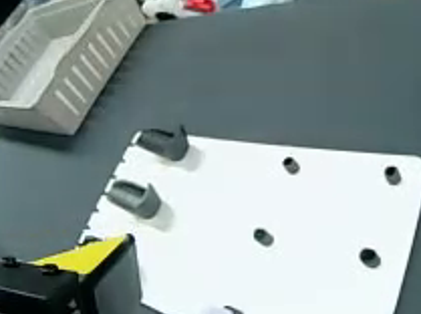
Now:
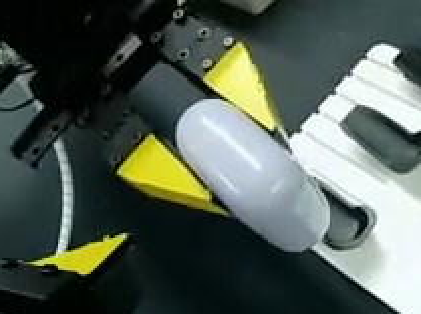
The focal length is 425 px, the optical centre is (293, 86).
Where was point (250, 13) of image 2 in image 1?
[68, 134]
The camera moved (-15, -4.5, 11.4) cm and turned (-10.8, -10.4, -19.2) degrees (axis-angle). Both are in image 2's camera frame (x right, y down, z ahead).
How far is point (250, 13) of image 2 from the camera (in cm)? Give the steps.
Same point in image 1: (68, 134)
Lens distortion: too large to triangulate
Estimated depth ≈ 43.8 cm
